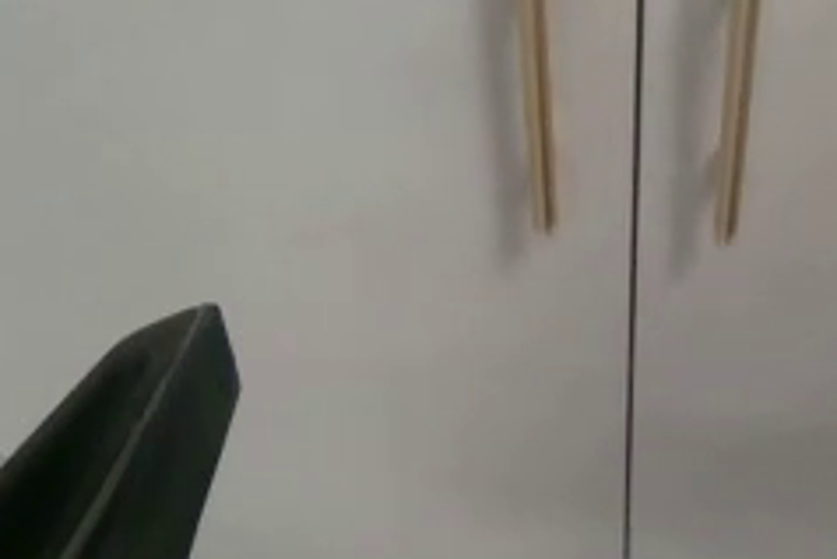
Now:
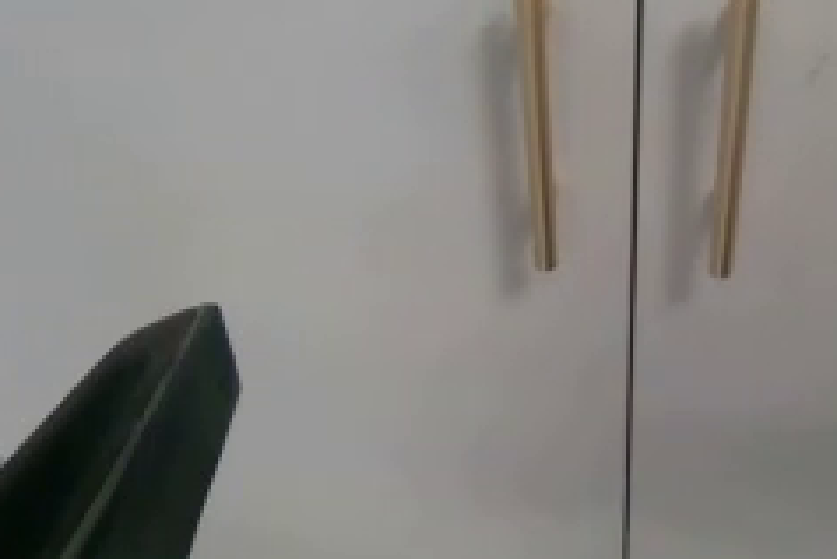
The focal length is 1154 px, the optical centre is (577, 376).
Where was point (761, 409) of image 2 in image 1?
[766, 383]
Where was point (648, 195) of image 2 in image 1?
[651, 155]
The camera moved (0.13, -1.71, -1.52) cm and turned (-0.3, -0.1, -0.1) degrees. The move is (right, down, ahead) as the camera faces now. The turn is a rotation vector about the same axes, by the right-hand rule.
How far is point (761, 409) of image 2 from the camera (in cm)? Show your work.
Same point in image 1: (766, 383)
Lens distortion: small
Corrected for the turn = (766, 383) rotated by (0.3, 0.1, 0.1) degrees = (768, 377)
Parallax in y = 377 - 409 = -32 px
Pixels from centre = 377 - 376 = 1 px
Depth = (focal length * move down - pixels from centre * move ahead) / parallax = (1154 * (-1.71) - 1 * (-1.52)) / (-32) = (-1973.34 - (-1.52)) / (-32) = -1971.82 / (-32) = 61.6 cm
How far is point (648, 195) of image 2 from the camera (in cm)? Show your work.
Same point in image 1: (651, 155)
Lens distortion: small
Corrected for the turn = (651, 155) rotated by (0.3, 0.1, 0.1) degrees = (653, 149)
Parallax in y = 149 - 195 = -46 px
Pixels from centre = 149 - 376 = -227 px
Depth = (focal length * move down - pixels from centre * move ahead) / parallax = (1154 * (-1.71) - (-227) * (-1.52)) / (-46) = (-1973.34 - 345.04) / (-46) = -2318.38 / (-46) = 50.4 cm
